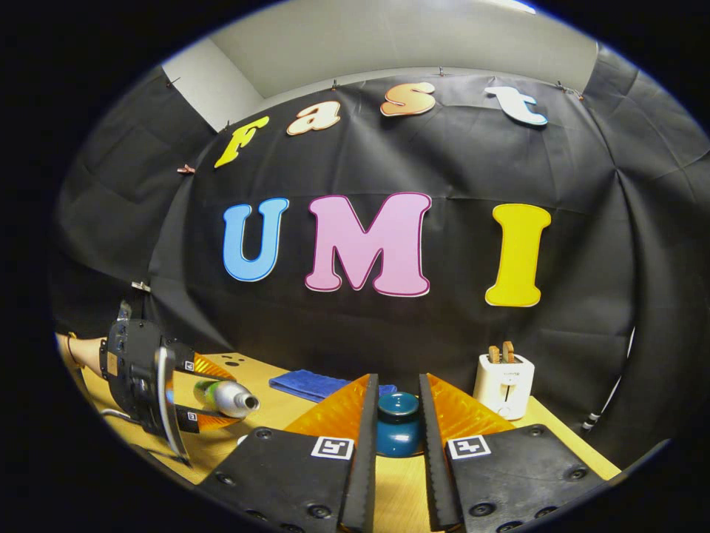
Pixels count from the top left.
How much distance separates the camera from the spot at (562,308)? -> Approx. 15.4 inches.
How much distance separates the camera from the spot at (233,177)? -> Approx. 38.6 inches.
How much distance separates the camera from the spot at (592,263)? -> Approx. 13.7 inches.
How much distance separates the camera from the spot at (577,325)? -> Approx. 13.8 inches.
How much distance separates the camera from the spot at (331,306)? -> Approx. 26.4 inches.
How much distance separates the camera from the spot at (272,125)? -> Approx. 39.2 inches.
